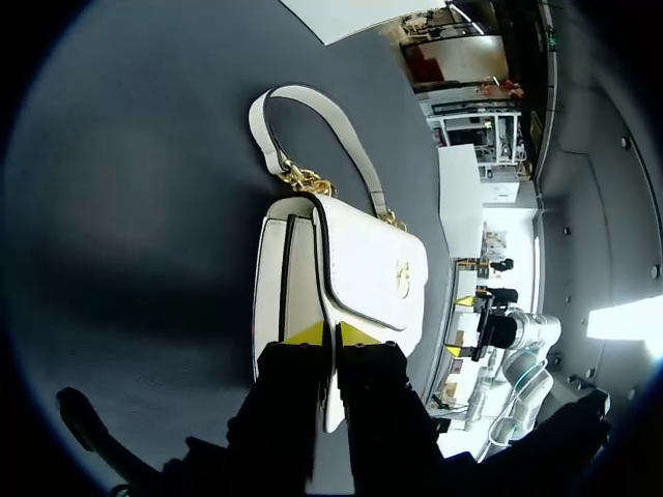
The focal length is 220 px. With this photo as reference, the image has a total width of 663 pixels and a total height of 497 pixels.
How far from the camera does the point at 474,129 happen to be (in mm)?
2638

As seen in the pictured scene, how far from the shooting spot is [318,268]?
0.110 meters

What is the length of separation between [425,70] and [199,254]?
495.1cm

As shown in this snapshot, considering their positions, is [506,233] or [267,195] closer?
[267,195]

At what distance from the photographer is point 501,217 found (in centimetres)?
423.6

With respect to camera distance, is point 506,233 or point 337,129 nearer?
point 337,129

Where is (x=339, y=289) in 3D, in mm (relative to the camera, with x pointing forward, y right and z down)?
(110, 4, 22)

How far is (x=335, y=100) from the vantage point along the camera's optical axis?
195mm

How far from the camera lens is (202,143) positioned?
0.100 metres

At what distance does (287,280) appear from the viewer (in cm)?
12.2

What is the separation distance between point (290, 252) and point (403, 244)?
0.353 ft

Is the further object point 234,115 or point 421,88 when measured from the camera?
point 421,88

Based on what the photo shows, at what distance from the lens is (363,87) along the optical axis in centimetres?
24.4

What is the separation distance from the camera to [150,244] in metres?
0.082

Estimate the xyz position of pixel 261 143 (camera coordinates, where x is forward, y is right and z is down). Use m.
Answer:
(0.127, -0.045, -0.067)

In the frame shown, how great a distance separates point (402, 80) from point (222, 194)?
53.7cm

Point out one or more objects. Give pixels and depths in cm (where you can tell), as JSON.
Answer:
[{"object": "bag", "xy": [352, 270], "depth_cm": 12.1}, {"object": "chain-linked strap", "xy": [343, 128]}]

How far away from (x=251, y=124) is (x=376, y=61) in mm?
337
